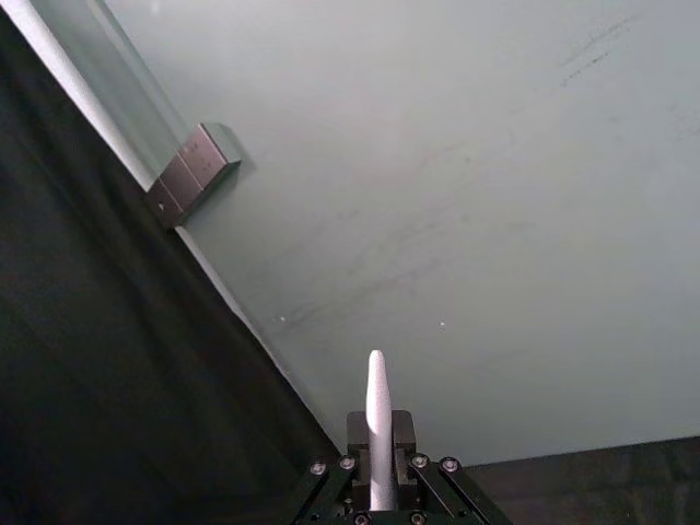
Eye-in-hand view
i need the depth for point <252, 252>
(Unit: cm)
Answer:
Approximately 86.8cm.
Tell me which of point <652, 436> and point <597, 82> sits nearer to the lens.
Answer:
Point <597, 82>.
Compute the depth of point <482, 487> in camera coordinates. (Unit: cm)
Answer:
Approximately 37.4cm.
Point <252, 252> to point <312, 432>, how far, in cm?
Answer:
Approximately 41.2cm.
